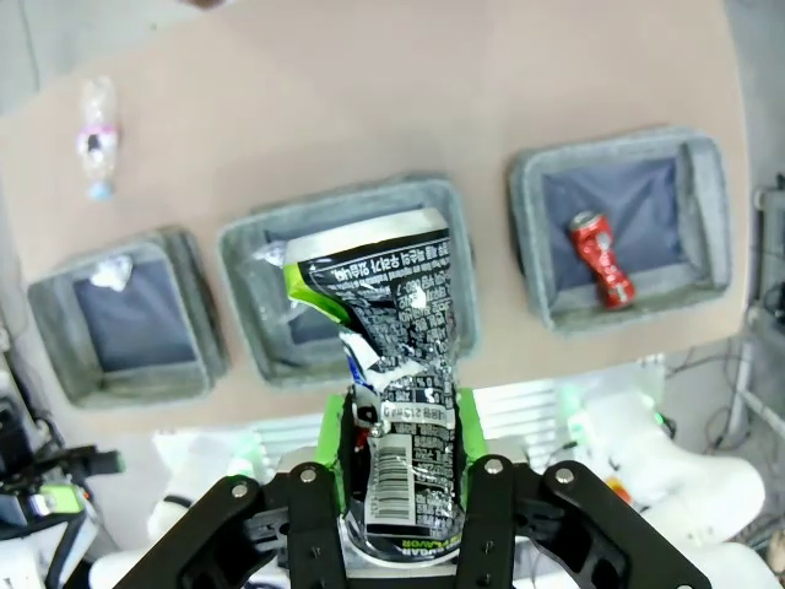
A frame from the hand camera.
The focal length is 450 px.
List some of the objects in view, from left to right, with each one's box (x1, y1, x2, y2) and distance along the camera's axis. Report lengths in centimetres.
gray fabric bin: [28, 229, 227, 409], 61.5 cm
clear plastic bottle: [77, 77, 119, 200], 47.8 cm
gray fabric bin: [218, 175, 480, 387], 61.1 cm
gray fabric bin: [508, 129, 732, 334], 52.7 cm
crushed red can: [569, 211, 635, 309], 51.3 cm

